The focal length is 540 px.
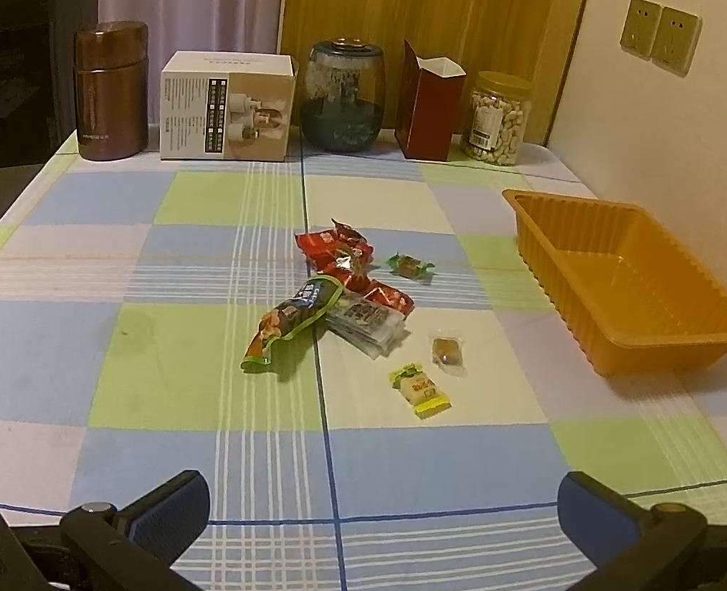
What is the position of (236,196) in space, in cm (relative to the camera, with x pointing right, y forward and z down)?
(-15.7, 64.6, -12.4)

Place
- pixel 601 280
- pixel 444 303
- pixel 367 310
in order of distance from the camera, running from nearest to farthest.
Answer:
pixel 367 310 → pixel 444 303 → pixel 601 280

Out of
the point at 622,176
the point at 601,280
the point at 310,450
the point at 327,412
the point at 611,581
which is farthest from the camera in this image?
the point at 622,176

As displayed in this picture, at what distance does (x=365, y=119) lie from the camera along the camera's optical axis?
76.4cm

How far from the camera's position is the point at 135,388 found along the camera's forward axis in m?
0.38

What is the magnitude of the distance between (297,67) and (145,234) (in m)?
0.37

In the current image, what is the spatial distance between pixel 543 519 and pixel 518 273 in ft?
1.02

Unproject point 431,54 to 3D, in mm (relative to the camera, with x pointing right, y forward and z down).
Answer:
(109, 833, -407)

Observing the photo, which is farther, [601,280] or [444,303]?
[601,280]

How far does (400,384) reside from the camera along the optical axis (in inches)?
16.24

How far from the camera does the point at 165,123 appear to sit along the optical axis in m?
0.68

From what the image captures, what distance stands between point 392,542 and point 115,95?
66.7cm

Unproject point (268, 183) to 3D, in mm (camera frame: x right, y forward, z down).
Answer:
(-124, 686, -147)

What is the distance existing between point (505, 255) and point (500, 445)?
283 millimetres

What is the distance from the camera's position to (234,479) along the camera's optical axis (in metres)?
0.33

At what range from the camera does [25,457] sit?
12.16 inches

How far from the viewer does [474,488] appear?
0.34 m

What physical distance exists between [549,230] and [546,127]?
16.71 inches

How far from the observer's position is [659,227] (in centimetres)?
58.8

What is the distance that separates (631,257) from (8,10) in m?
1.09

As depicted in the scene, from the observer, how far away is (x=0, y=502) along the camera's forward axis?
0.908 ft

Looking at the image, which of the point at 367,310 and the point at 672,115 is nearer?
the point at 367,310

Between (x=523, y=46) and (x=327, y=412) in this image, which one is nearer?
(x=327, y=412)
